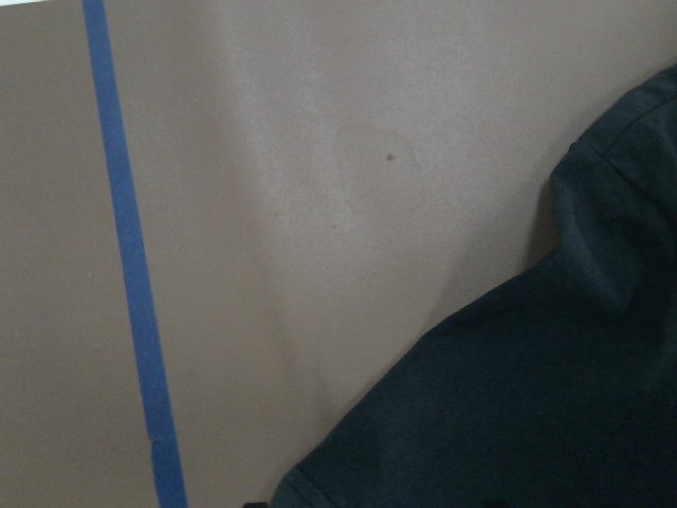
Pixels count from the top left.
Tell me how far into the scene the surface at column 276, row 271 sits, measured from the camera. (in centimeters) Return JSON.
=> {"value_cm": 21.0}
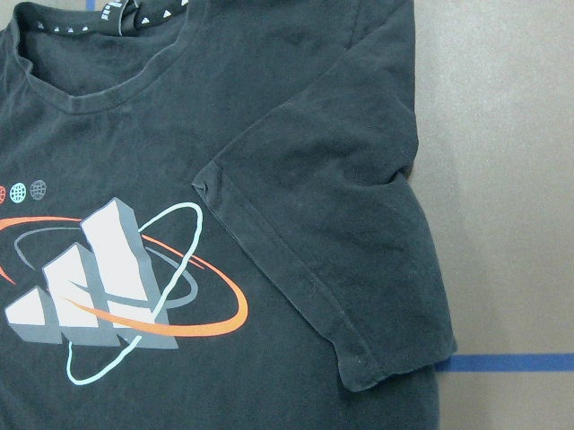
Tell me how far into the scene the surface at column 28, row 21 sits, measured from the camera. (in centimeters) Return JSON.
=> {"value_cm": 38.7}
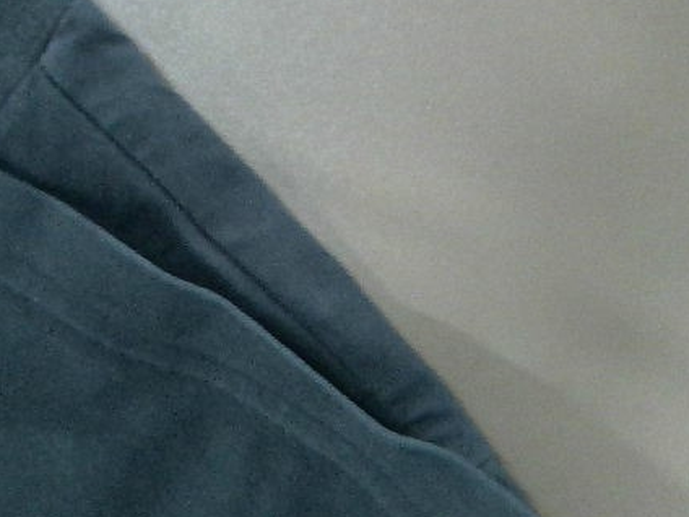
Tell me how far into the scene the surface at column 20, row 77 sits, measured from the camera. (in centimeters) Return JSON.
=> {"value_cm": 17.3}
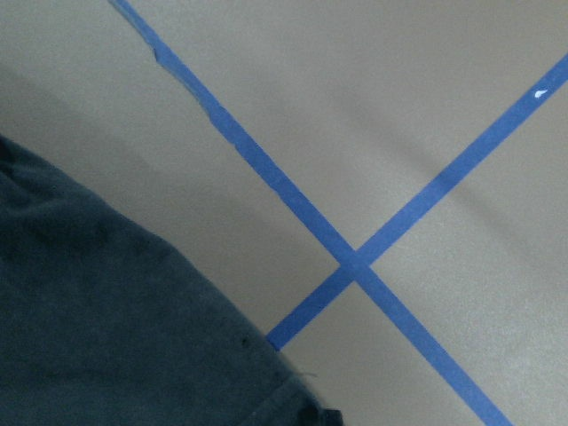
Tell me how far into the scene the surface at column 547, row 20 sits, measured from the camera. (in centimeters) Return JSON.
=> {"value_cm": 21.0}
